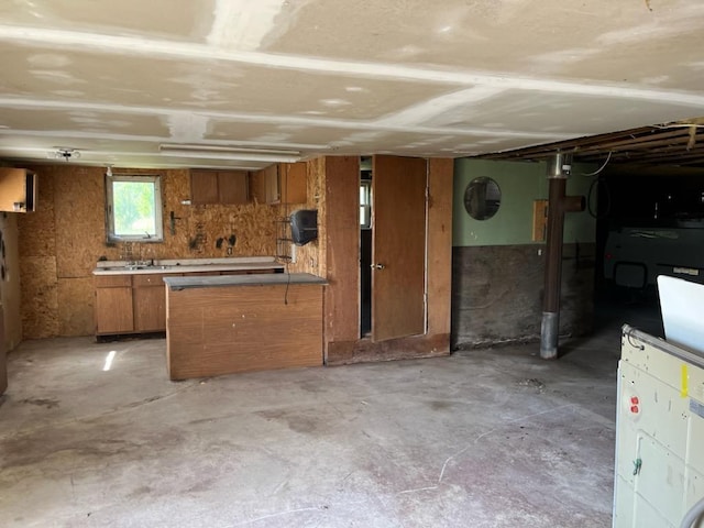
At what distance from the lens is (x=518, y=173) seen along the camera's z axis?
5.64 metres

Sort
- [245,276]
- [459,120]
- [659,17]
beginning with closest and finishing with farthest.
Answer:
[659,17], [459,120], [245,276]

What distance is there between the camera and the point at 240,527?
2420mm

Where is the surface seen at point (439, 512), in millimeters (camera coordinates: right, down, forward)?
(434, 1231, 2562)

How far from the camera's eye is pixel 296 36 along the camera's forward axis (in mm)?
1638

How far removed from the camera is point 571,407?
156 inches

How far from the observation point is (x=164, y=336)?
245 inches

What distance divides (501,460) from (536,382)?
5.28 feet

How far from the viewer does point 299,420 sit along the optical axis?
3658 mm

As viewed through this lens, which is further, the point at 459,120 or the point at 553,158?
the point at 553,158

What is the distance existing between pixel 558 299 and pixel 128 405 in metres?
4.10

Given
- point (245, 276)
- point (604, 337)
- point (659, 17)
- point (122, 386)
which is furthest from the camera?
point (604, 337)

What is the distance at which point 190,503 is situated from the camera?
2.62 meters

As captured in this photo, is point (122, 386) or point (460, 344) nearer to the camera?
point (122, 386)

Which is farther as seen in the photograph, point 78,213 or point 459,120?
point 78,213

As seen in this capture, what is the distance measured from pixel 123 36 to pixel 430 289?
13.3ft

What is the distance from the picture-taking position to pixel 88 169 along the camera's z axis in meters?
6.23

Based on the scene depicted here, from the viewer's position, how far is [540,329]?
580cm

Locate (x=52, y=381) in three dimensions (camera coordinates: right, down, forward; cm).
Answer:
(-261, 102, 449)

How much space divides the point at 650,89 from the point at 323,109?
5.09 ft

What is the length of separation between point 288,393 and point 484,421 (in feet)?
5.10

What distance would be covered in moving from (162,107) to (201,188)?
391 cm

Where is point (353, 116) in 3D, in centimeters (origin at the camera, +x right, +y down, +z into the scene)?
(1, -84, 294)
